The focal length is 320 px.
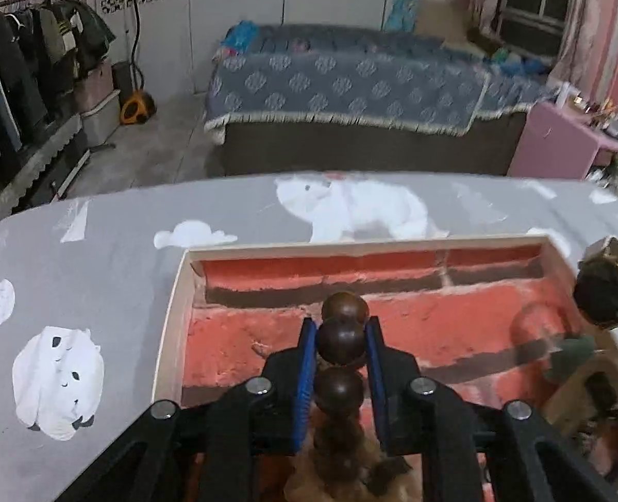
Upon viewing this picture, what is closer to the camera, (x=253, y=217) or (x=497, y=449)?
(x=497, y=449)

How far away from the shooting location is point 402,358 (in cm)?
8.7

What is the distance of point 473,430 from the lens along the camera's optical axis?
0.055 meters

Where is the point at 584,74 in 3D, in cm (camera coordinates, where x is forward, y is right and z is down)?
(130.5, 188.0, -123.6)

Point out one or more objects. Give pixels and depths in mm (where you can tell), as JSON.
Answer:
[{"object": "red-lined tray", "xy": [173, 312], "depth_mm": 194}, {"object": "dark wooden bead bracelet", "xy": [342, 343]}]

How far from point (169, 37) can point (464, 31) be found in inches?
123.30

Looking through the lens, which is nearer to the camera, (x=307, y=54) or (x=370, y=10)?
(x=307, y=54)

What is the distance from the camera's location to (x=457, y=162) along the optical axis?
152.9cm

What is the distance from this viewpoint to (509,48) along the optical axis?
2.067 metres

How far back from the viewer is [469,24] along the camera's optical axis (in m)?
2.437

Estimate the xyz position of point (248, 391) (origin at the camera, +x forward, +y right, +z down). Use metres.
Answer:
(0.074, -0.016, 0.035)

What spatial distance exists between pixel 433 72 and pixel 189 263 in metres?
1.398

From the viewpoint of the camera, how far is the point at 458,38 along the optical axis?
8.848 ft

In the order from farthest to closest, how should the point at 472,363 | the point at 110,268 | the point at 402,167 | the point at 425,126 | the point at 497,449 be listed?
the point at 402,167 > the point at 425,126 > the point at 110,268 > the point at 472,363 > the point at 497,449

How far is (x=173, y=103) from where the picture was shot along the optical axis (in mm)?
2693

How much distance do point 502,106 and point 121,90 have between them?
9.828ft

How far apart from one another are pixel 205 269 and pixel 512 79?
176.4 centimetres

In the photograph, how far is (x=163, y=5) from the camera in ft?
6.890
